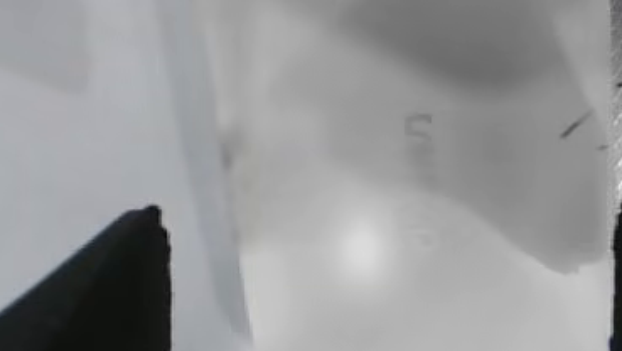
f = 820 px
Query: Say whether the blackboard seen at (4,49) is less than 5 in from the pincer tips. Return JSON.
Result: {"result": true}
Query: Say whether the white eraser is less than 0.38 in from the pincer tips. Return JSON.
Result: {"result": false}
